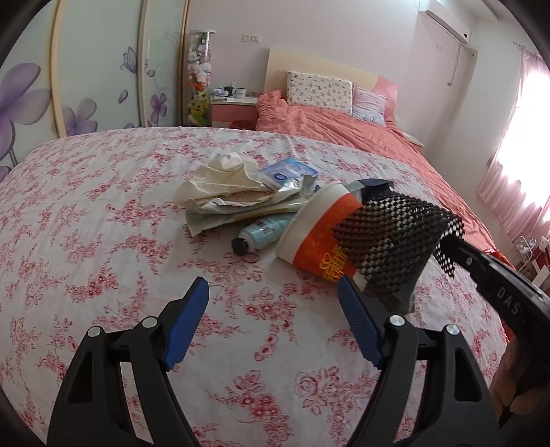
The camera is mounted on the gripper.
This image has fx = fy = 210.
**Question:** Which of these is closer to the viewer: the surface at x=342, y=111 or the surface at x=264, y=126?
**Answer:** The surface at x=264, y=126.

**Question:** What's the camera's distance to the surface at x=283, y=198 in m?
**Answer:** 0.21 m.

**Question:** What distance separates the surface at x=365, y=343 from the camera in m?
**Answer:** 0.07 m.

**Question:** The surface at x=400, y=128 is how far from the camera in m?
**Answer:** 2.22 m.

**Question:** At what distance from the camera does the surface at x=386, y=138 appear in m?
**Answer:** 1.57 m.

**Question:** What depth would a depth sensor at the camera report for the surface at x=350, y=55 in m?
**Answer:** 1.63 m.

**Question:** Please estimate how far the surface at x=342, y=111 lies from the surface at x=350, y=55. [m]
**Answer:** 0.74 m.

